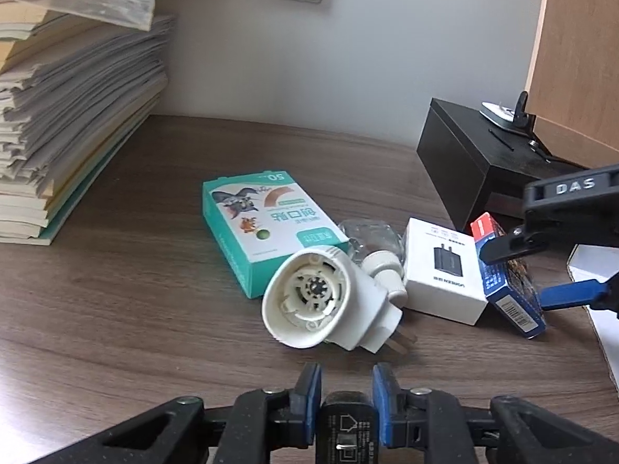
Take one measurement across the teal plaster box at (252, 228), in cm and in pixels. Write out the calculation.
Physical size ≈ 7.6 cm
Endpoints: (218, 247), (311, 198)
Apparent size = √((311 - 218)² + (247 - 198)²) = 105 px
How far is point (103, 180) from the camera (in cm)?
30.5
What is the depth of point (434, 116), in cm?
43.3
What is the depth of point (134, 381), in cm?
18.0
